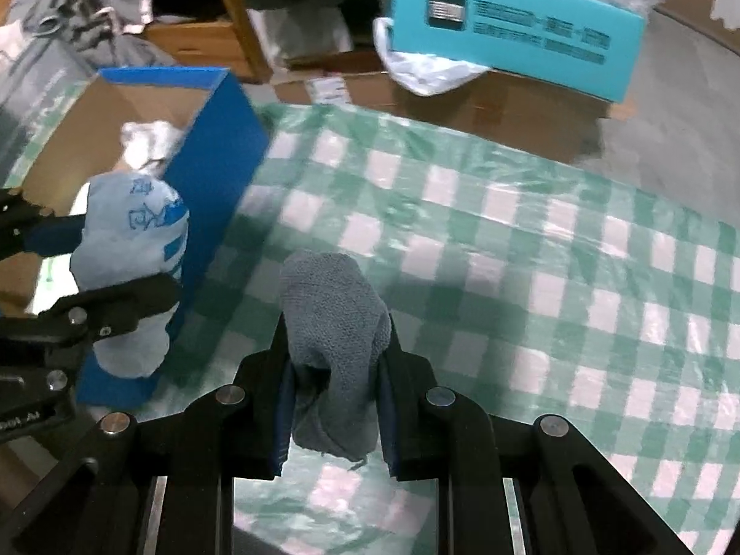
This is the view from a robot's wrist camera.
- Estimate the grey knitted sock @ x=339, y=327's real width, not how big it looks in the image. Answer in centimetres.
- 2.3 cm
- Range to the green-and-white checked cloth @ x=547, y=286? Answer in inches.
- 11.3 in
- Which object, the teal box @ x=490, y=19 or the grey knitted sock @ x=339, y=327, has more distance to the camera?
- the teal box
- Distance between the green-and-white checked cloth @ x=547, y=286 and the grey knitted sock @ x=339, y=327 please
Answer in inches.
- 10.4 in
